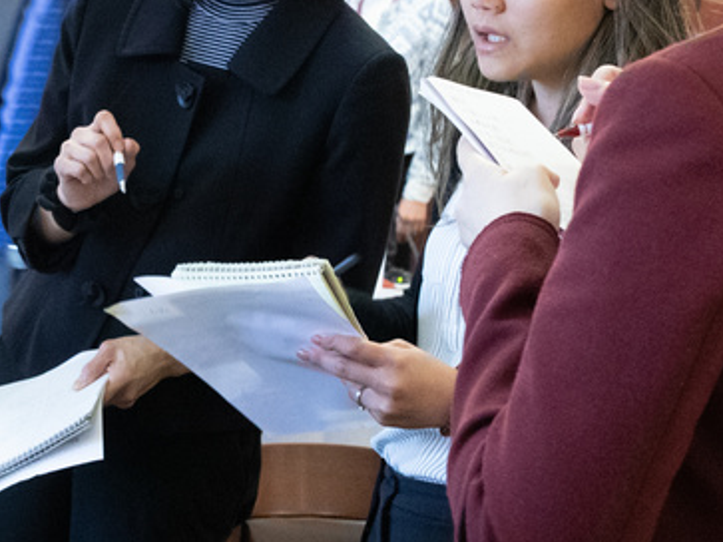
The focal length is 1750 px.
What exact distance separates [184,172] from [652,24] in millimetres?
512

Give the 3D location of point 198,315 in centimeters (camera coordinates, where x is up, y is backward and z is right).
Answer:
(-4, -160, -15)

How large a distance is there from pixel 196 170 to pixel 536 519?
104 cm

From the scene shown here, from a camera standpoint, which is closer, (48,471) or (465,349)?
(465,349)

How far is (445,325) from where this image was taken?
1.81 metres

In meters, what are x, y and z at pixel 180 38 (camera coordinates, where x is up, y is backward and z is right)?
(0.26, -1.97, -0.20)

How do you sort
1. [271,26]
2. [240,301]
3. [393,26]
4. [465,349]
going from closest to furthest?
[465,349] → [240,301] → [271,26] → [393,26]

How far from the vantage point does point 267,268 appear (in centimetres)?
158

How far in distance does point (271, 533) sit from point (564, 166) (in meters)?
1.26

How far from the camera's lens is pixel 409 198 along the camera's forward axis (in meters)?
5.09

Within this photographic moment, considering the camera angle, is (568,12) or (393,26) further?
(393,26)

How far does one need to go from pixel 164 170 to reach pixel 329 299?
1.56ft

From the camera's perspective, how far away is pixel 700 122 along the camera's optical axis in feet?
2.91

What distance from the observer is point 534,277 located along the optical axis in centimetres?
105

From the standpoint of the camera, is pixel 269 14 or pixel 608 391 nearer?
pixel 608 391

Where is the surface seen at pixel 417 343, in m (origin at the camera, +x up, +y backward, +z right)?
(-0.08, -1.89, 0.06)

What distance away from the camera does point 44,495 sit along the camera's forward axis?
1956 mm

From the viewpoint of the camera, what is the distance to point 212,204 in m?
1.92

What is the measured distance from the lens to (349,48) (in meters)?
1.94

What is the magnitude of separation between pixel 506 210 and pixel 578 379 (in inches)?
9.3

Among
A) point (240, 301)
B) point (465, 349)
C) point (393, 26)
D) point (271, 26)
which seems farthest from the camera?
point (393, 26)

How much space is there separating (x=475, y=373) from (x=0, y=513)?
3.48 ft

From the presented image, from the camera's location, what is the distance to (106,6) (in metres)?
2.01
